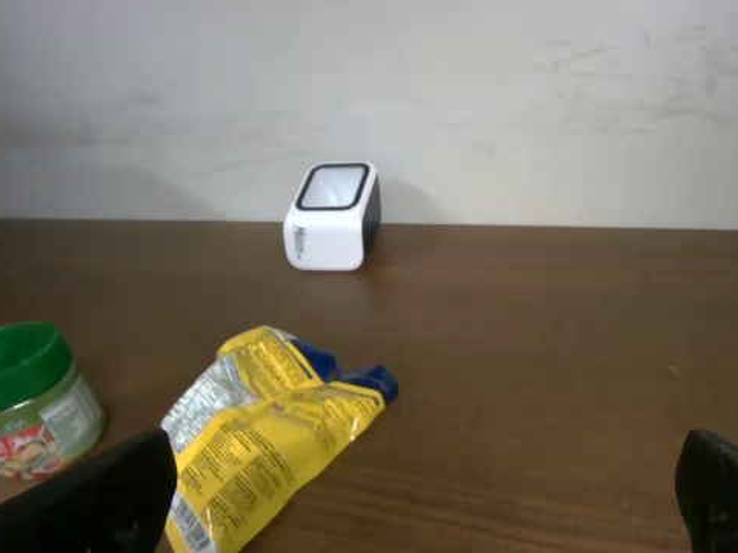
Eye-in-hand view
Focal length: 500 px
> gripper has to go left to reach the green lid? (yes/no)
yes
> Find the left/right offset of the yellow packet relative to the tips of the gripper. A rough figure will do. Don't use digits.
ninety-six millimetres to the left
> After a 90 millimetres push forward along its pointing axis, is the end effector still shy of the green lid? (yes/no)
yes
